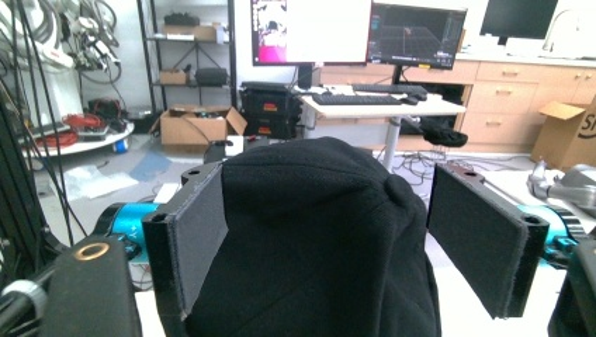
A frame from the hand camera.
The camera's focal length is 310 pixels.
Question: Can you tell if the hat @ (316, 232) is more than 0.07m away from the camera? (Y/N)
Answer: Y

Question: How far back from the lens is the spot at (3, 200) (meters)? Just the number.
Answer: 0.85

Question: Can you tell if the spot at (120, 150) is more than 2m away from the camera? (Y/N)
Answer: Y

